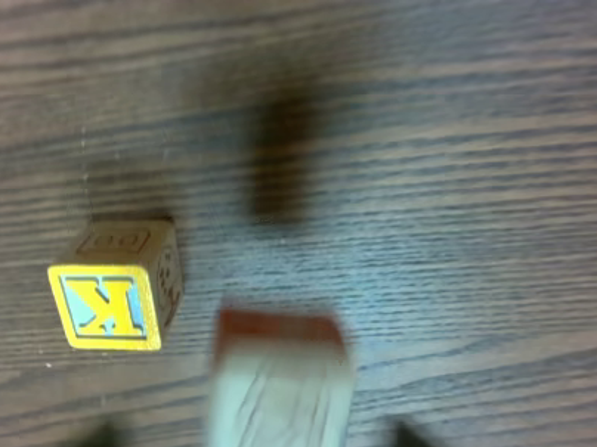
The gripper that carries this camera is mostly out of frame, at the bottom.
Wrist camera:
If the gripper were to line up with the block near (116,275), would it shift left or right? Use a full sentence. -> For alignment with the block near (116,275), the direction of travel is left.
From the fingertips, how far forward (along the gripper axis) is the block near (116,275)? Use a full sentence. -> The remaining forward travel before the fingers are even with the block near (116,275) is 4.7 cm.
